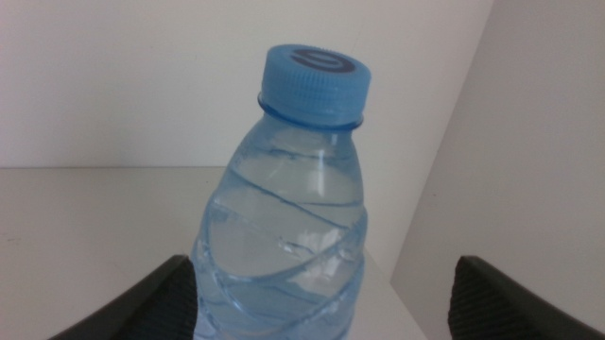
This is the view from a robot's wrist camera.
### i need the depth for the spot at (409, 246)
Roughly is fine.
~480 millimeters.

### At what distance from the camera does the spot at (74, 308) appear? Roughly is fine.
~227 millimeters.

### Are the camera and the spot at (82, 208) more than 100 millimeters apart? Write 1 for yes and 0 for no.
1

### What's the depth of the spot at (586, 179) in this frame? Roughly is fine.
~303 millimeters.

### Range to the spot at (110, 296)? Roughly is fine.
~239 millimeters.

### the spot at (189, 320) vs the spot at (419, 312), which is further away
The spot at (419, 312).

